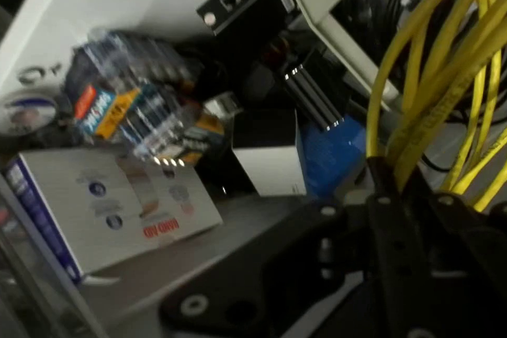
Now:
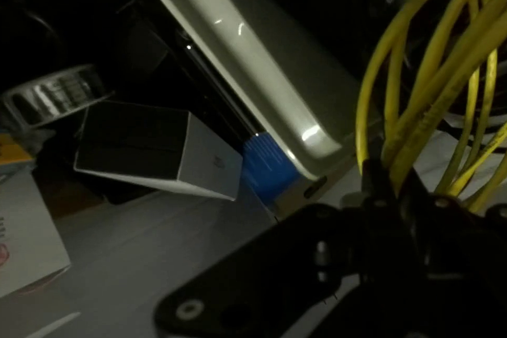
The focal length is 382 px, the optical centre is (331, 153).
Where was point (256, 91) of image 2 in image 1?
[353, 66]
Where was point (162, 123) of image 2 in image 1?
[279, 117]
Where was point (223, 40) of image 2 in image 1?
[336, 44]
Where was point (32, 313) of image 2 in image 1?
[203, 252]
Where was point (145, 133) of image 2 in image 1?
[270, 124]
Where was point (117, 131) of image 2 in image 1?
[253, 125]
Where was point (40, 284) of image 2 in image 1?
[203, 238]
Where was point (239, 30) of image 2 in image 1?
[344, 38]
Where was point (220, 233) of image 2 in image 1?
hidden
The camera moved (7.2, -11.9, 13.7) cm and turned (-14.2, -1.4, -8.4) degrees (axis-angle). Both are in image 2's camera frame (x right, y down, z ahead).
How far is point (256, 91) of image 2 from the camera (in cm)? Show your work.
In image 1: (353, 66)
Lens distortion: small
With the camera's turn undone = (353, 66) rotated by (14.2, 1.4, 8.4) degrees = (386, -36)
Disparity in x = 386 - 256 = 130 px
Pixels from centre = 386 - 331 = 55 px
Depth = (focal length · move right - pixels from centre · move ahead) / disparity = (382 · 7.2 - 55 · 13.7) / 130 = (2750.4 - 753.5) / 130 = 1996.9 / 130 = 15.4 cm
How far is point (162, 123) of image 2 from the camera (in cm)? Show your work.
In image 1: (279, 117)
Lens distortion: small
With the camera's turn undone = (279, 117) rotated by (14.2, 1.4, 8.4) degrees = (299, 11)
Disparity in x = 299 - 162 = 137 px
Pixels from centre = 299 - 331 = -32 px
Depth = (focal length · move right - pixels from centre · move ahead) / disparity = (382 · 7.2 - (-32) · 13.7) / 137 = (2750.4 - (-438.4)) / 137 = 3188.8 / 137 = 23.3 cm
